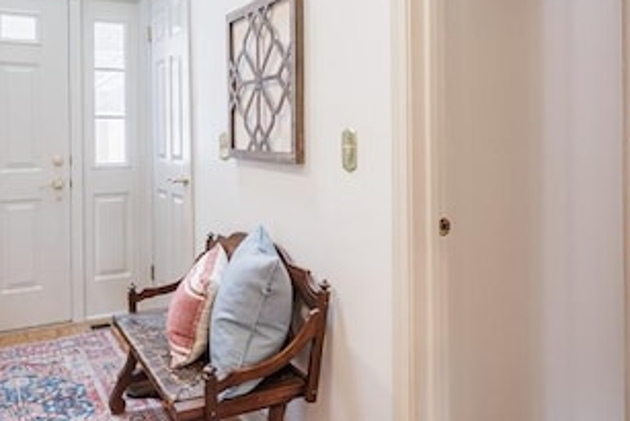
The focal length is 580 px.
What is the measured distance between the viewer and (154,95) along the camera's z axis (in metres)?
3.61

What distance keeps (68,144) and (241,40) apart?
5.95 ft

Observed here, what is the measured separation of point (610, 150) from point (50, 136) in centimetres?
304

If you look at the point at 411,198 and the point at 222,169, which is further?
the point at 222,169

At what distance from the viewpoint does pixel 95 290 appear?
3717mm

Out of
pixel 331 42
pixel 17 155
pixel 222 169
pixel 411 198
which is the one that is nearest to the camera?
pixel 411 198

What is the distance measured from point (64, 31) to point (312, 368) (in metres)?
2.74

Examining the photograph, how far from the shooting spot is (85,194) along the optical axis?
362 centimetres

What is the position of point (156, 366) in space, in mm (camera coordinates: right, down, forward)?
(-536, 514, 1982)

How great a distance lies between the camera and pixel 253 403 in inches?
70.5

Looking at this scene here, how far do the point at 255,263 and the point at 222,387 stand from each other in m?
0.38

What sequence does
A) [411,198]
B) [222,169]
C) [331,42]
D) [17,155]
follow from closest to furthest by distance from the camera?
[411,198] → [331,42] → [222,169] → [17,155]

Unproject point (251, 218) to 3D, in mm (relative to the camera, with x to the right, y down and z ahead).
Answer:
(-261, 25, 2318)

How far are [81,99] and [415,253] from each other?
111 inches

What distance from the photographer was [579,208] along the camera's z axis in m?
1.91

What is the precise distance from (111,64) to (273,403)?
8.75ft

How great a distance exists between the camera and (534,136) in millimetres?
1784

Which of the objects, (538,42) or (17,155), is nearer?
(538,42)

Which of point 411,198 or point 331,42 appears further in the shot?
point 331,42

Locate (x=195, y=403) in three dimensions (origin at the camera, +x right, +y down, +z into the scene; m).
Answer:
(-0.35, 0.55, 1.72)

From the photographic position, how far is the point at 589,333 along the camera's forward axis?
78.5 inches

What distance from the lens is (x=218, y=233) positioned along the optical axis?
264 centimetres

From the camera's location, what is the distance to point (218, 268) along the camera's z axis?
2101 mm
